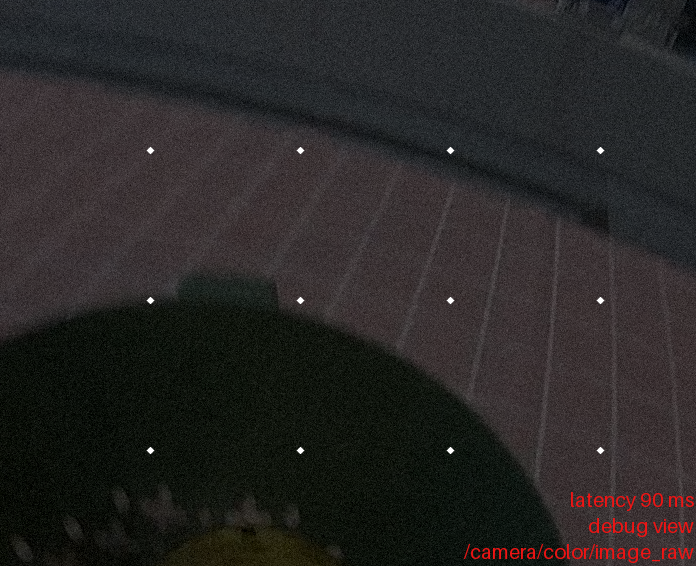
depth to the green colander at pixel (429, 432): 9 inches
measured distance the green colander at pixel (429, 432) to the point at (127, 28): 67 inches
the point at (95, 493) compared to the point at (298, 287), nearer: The point at (95, 493)
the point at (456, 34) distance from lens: 61 inches
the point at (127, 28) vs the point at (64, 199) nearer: The point at (64, 199)
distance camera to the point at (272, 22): 64 inches
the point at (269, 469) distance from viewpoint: 10 inches
